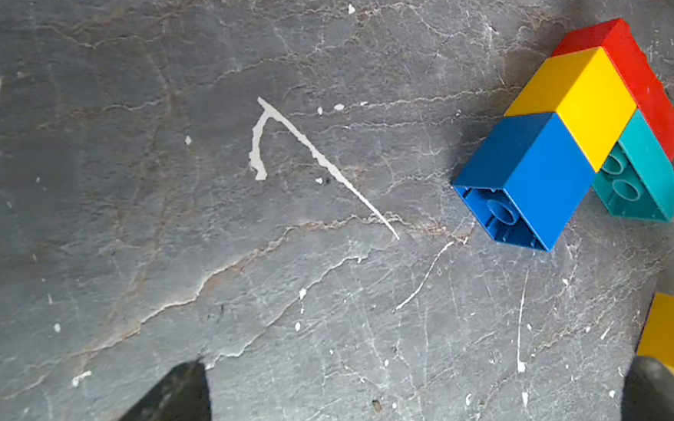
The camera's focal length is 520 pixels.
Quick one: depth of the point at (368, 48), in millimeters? 187
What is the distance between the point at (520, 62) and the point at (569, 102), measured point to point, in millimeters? 38
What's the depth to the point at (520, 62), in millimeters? 216
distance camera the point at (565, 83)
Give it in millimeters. 192
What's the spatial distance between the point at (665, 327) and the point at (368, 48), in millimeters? 195
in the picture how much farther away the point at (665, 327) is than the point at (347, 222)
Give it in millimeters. 56
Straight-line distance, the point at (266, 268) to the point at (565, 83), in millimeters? 131
